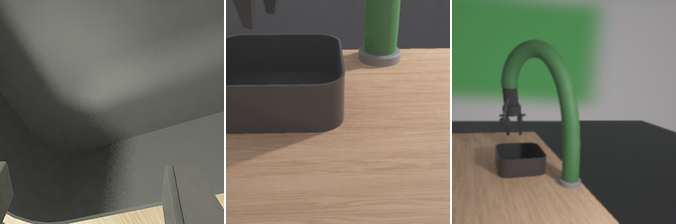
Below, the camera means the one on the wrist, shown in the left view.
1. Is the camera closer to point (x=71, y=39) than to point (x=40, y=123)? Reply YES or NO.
YES
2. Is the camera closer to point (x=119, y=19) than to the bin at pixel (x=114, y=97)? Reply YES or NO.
YES
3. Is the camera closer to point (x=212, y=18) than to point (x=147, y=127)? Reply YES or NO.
YES
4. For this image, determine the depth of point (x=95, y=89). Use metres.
It's about 0.25 m away.
